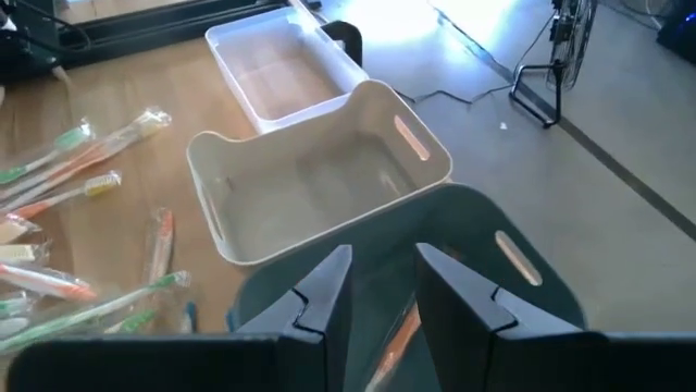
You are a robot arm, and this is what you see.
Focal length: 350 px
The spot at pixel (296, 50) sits 18.9in from the camera.
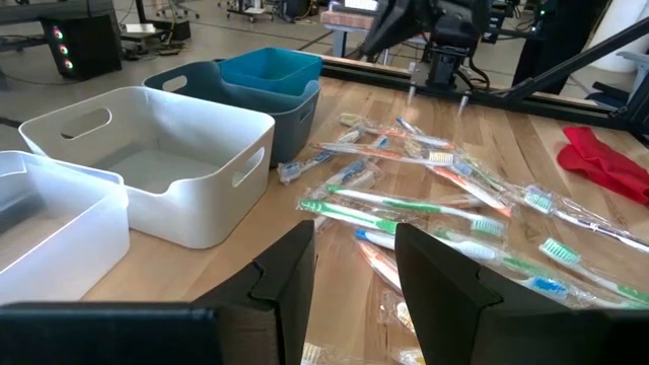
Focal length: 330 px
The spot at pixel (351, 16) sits 68.1in from the camera.
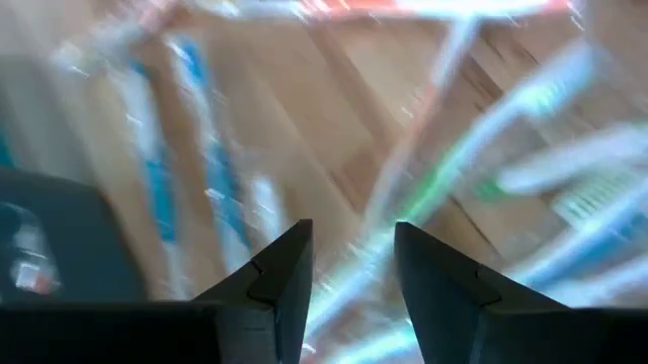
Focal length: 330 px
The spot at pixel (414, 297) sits 3.5in from the camera.
